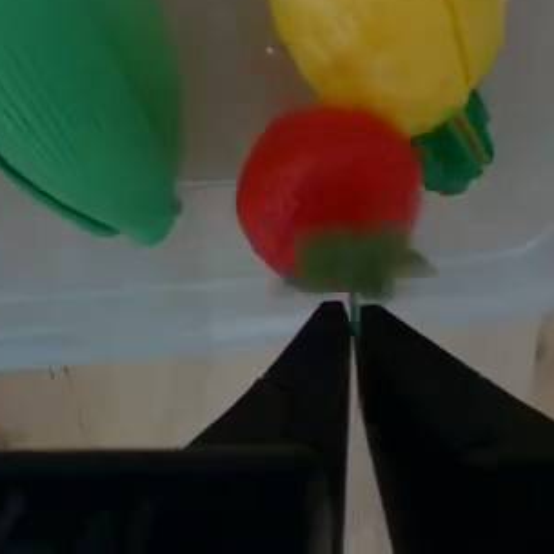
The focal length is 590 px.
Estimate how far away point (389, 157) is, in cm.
11.5
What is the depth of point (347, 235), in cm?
11.3
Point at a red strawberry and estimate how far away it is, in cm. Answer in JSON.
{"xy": [333, 175], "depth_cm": 11.2}
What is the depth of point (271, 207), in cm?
11.5
